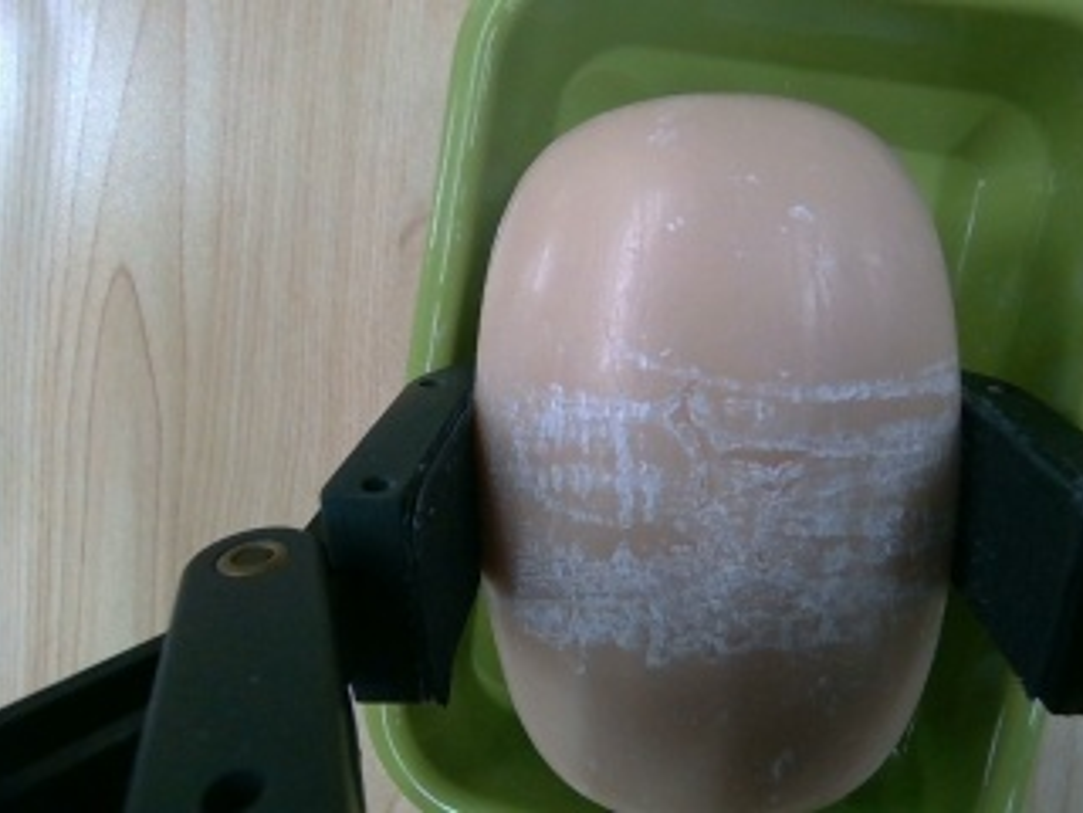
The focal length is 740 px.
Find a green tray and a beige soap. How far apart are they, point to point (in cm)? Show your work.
Green tray: at (1033, 96), depth ≈ 9.5 cm
Beige soap: at (715, 398), depth ≈ 6.5 cm
Gap across the image ≈ 6.0 cm
Depth gap = 9.5 - 6.5 = 3.0 cm
Straight-line distance = √(gap across the image² + depth gap²) = √(6.0² + 3.0²) = 6.7 cm
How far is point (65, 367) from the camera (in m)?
0.145
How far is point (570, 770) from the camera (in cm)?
7.8
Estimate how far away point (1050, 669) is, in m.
0.066
